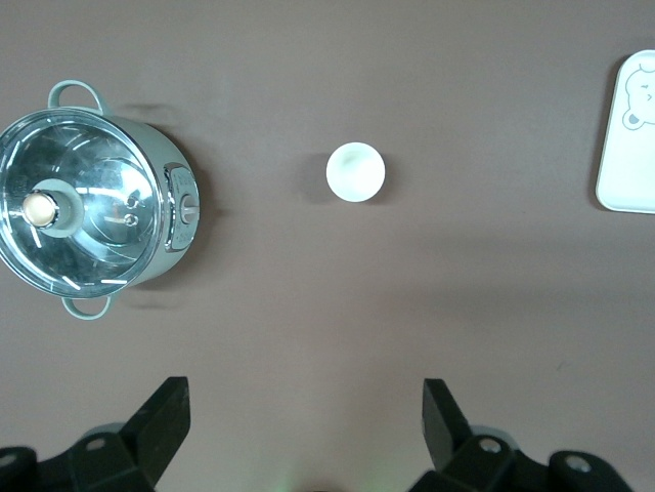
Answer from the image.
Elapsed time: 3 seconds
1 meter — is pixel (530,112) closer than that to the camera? Yes.
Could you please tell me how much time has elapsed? The elapsed time is 3 seconds.
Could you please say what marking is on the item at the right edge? A cartoon bear outline
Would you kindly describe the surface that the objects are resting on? They are resting on a plain, smooth greyish-beige surface.
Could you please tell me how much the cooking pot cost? Can't tell from the photo
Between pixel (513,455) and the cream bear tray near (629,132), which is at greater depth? cream bear tray near (629,132)
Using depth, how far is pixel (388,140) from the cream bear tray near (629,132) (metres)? 0.346
